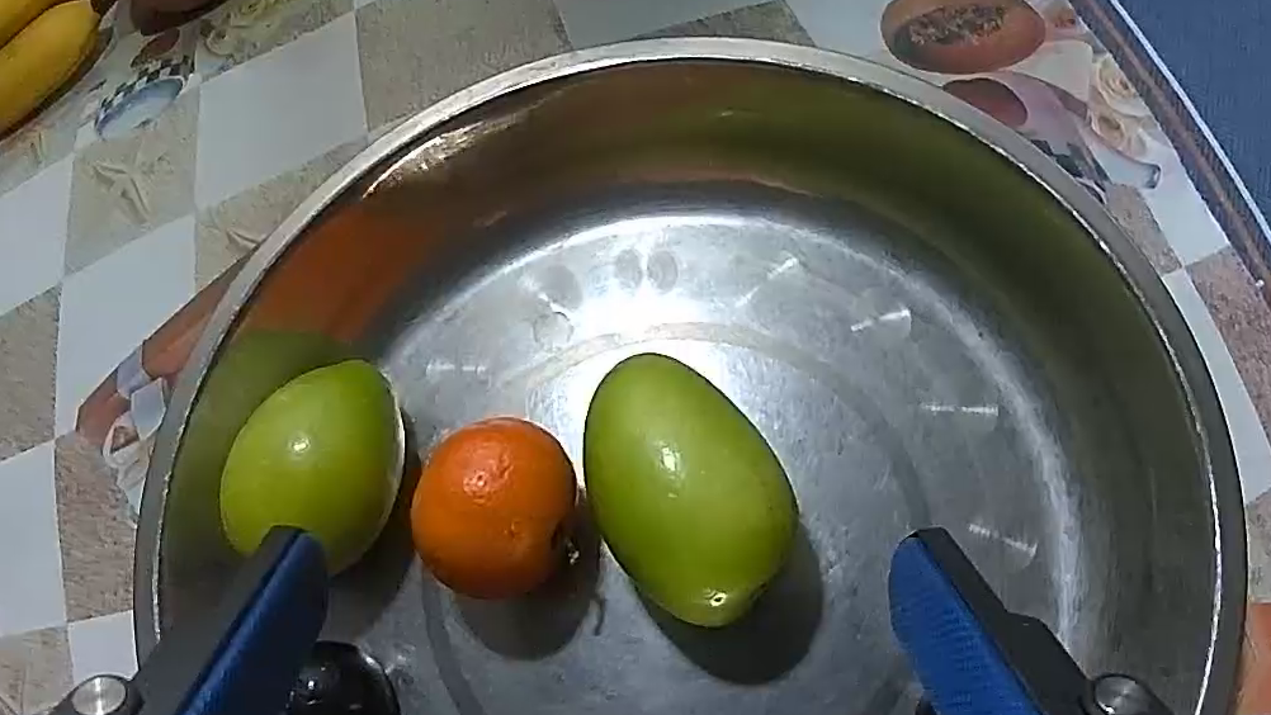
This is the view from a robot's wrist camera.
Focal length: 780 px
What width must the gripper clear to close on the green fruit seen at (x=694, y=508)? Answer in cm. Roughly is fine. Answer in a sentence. To fit around the green fruit seen at (x=694, y=508), the fingers should spread 4 centimeters.
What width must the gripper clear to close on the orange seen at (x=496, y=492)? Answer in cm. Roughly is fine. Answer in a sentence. To fit around the orange seen at (x=496, y=492), the fingers should spread 3 centimeters.
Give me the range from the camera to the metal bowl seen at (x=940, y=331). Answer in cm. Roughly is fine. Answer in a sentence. The z-distance from the camera to the metal bowl seen at (x=940, y=331) is 17 centimeters.
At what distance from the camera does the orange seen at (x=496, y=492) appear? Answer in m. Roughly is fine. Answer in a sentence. The orange seen at (x=496, y=492) lies at roughly 0.14 meters from the camera.
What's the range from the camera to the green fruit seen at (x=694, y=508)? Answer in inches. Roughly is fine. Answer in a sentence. Looking through the camera, the green fruit seen at (x=694, y=508) is about 5 inches away.
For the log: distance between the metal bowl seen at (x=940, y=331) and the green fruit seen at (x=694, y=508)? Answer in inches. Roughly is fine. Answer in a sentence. In the real scene, the metal bowl seen at (x=940, y=331) and the green fruit seen at (x=694, y=508) are separated by 3 inches, point to point.
